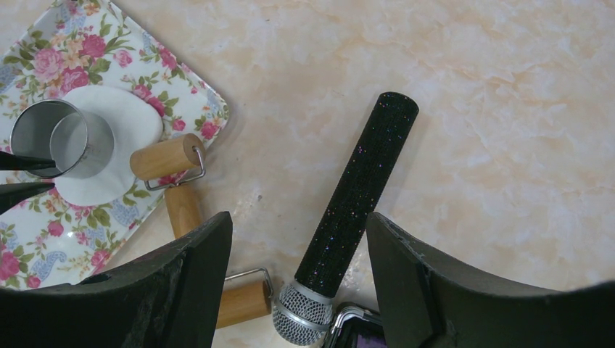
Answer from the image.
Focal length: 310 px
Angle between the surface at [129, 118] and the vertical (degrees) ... 85
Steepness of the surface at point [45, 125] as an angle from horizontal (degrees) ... 88
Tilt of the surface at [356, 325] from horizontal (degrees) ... 15
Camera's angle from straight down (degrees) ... 5
